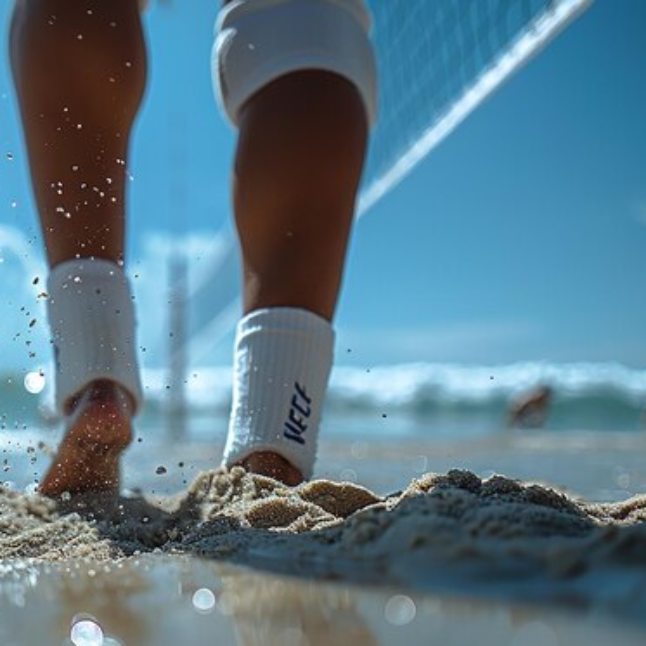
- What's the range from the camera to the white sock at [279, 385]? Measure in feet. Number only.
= 4.0
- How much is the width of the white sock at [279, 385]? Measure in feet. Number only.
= 0.3
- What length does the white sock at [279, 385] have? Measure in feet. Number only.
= 0.4
